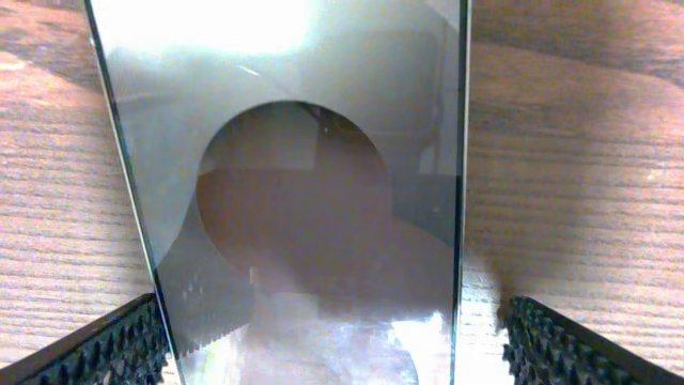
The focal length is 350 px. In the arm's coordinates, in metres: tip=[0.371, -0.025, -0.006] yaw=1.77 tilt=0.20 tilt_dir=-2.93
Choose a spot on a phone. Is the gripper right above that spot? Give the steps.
Phone: pixel (289, 101)
Where the gripper would land: (341, 310)
Error right in the image ≈ -0.013 m
Error up in the image ≈ 0.058 m
Image right, in the arm's axes = (cos(yaw), sin(yaw)) = (cos(1.77), sin(1.77)) = (-0.198, 0.980)
Image up, in the arm's axes = (-sin(yaw), cos(yaw)) = (-0.980, -0.198)
Move = error right × image right + error up × image up = -0.013 × (-0.198, 0.980) + 0.058 × (-0.980, -0.198) = (-0.054, -0.024) m
Goal = tip + move = (0.371, -0.025) + (-0.054, -0.024) = (0.317, -0.049) m
Distance to move = √((-0.054)² + (-0.024)²) = 0.059 m
Lined up (within 0.02 m)? 0.059 ≥ 0.02, so no
